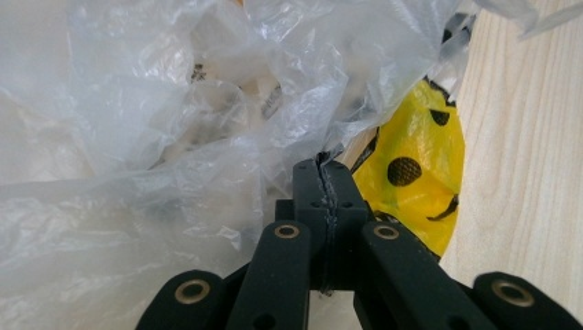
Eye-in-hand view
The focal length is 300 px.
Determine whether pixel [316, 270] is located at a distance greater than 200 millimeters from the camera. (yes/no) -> no
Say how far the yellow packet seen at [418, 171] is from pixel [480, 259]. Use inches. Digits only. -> 2.2
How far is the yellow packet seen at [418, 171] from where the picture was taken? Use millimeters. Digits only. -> 94
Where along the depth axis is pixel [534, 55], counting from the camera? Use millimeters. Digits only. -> 149
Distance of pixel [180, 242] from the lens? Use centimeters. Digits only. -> 9.6
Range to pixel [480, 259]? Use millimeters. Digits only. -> 119
